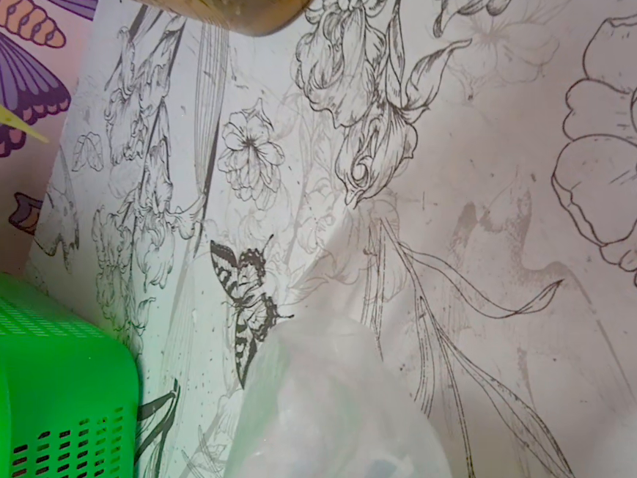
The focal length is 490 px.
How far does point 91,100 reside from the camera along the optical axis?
1.584 ft

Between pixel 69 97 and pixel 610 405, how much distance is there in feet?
1.820

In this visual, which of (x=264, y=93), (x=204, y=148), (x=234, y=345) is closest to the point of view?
(x=264, y=93)

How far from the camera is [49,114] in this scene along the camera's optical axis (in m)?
0.562

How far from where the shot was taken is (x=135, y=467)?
1.406ft

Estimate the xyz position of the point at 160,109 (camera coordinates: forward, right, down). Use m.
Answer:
(0.397, -0.106, -0.086)

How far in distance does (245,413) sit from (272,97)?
0.174 metres

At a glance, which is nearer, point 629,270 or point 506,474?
point 629,270

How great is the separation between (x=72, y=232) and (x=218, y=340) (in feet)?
0.787

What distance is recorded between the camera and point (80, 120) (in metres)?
0.503

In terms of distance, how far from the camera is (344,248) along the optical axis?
0.256 meters

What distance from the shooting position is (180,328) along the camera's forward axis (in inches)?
14.82

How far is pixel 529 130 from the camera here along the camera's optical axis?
0.588ft

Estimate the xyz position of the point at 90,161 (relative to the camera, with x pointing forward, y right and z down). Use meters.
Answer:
(0.487, -0.185, -0.060)

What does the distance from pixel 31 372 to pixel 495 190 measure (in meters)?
0.311

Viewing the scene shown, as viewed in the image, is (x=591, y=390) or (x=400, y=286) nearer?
(x=591, y=390)

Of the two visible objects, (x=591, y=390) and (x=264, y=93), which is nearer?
(x=591, y=390)

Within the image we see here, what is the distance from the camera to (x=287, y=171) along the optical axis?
29.0 cm

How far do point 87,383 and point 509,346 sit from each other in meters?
0.308

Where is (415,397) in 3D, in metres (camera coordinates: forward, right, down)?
(0.220, 0.046, 0.068)

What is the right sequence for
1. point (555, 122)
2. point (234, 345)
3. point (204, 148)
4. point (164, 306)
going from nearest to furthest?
point (555, 122)
point (234, 345)
point (204, 148)
point (164, 306)

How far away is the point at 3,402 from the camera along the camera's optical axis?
32.9cm

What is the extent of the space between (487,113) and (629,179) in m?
0.063
